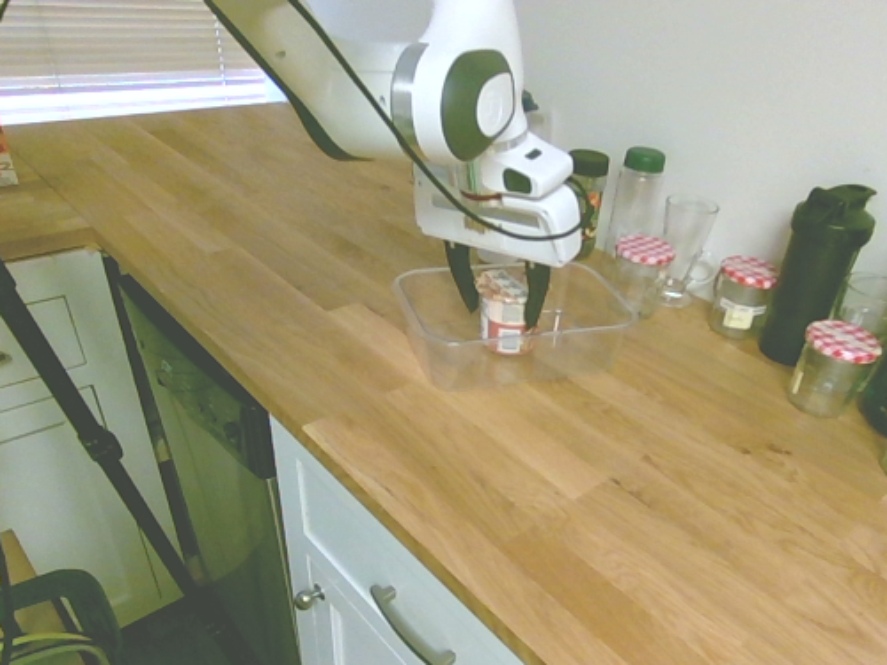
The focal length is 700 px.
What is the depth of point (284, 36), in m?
0.510
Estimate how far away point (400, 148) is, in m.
0.591
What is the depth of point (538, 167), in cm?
66.2
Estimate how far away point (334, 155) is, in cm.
63.1
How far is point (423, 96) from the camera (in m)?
0.551
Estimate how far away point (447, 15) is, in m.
0.571
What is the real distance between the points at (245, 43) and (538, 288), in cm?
36.5
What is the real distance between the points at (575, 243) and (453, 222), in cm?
14.4
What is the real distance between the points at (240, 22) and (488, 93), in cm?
19.1
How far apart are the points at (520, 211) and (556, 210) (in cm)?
4.8
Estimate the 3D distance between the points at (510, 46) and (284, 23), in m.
0.202
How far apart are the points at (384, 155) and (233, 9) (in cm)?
17.3
